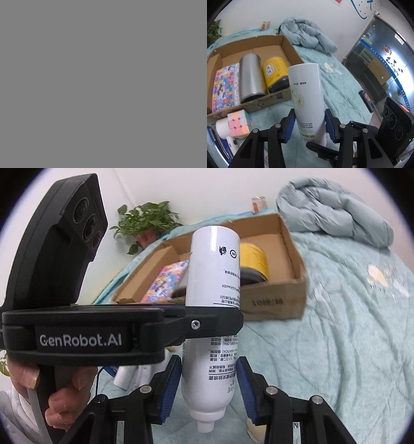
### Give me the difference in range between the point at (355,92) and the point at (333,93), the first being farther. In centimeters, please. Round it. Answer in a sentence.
That's about 9 centimetres.

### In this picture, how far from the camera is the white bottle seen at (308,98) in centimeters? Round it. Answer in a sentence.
I'd estimate 9 centimetres.

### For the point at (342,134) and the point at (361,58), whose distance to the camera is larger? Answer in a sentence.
The point at (361,58), it's more distant.

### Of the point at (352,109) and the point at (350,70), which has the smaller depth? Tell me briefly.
Should be the point at (352,109).

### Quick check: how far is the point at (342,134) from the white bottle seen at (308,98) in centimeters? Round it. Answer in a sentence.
The distance is about 6 centimetres.

